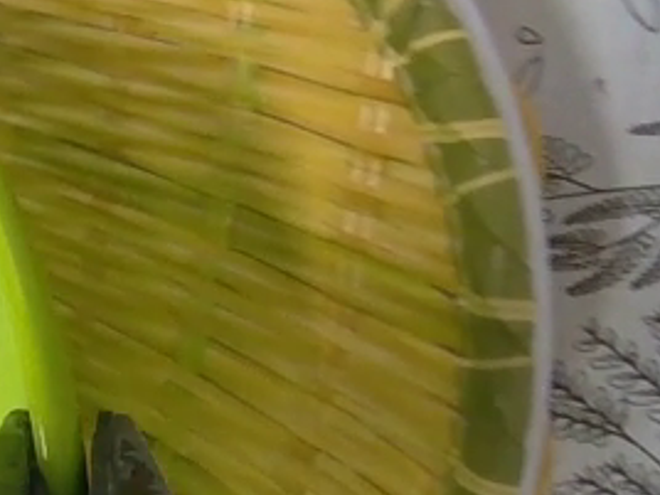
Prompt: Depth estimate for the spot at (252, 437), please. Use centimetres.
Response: 17.5 cm.

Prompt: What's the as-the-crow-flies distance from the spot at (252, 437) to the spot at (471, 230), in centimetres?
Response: 5.4 cm.

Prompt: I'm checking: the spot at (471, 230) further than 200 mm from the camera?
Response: No.

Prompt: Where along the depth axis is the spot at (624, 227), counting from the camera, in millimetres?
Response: 175 mm.

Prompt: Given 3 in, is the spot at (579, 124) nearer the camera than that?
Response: No.

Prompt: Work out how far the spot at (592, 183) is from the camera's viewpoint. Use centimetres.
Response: 17.7 cm.

